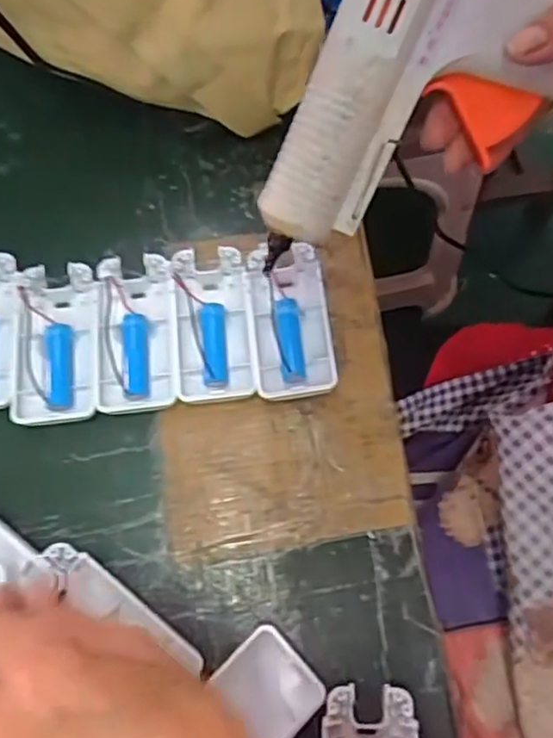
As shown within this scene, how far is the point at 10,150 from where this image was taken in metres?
0.43

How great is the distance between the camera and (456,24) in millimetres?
262

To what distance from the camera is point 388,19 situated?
259 mm

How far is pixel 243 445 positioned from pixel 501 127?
216mm

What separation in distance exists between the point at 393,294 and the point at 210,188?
2.034ft

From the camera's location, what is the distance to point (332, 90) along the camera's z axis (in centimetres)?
26.9

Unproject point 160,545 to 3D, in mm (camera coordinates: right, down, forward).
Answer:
(-62, 94, 356)

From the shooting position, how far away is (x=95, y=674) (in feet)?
0.72

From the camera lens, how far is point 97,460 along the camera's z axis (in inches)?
14.50

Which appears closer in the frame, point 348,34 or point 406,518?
point 348,34

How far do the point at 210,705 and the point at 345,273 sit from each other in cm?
25.6

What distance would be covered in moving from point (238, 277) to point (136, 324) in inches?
2.64

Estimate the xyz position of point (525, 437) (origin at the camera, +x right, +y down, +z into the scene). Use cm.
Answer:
(13.9, 3.8, 35.6)

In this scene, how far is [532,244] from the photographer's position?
110.9 centimetres

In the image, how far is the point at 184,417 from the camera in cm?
37.2

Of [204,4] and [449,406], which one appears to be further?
[449,406]

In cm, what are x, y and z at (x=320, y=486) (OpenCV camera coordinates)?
(2.5, 6.4, 36.2)

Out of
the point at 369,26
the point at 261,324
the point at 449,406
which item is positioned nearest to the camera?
the point at 369,26

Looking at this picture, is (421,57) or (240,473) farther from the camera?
(240,473)

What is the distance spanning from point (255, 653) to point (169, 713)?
0.375 ft

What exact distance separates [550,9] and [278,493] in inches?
10.68

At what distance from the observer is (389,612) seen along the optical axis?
0.34m

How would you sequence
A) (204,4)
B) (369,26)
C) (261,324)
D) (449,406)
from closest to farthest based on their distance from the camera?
(369,26) → (204,4) → (261,324) → (449,406)
